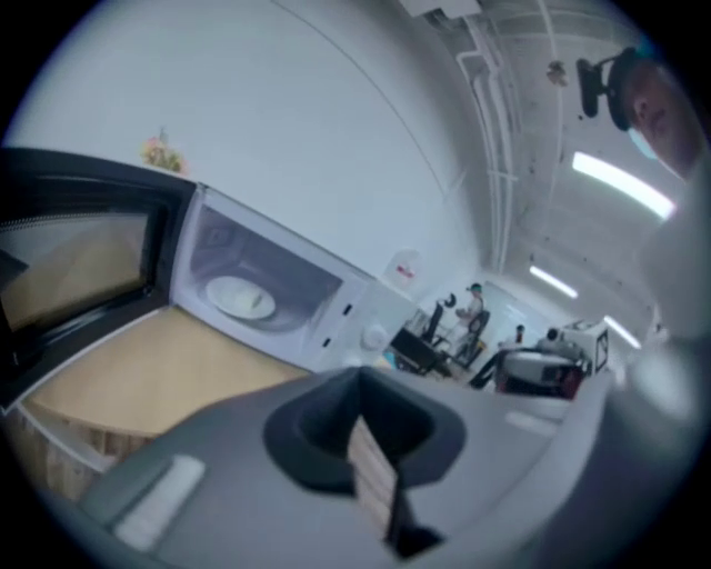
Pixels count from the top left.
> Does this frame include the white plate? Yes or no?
Yes
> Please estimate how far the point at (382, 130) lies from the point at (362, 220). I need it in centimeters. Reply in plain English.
That's roughly 72.8 centimetres.
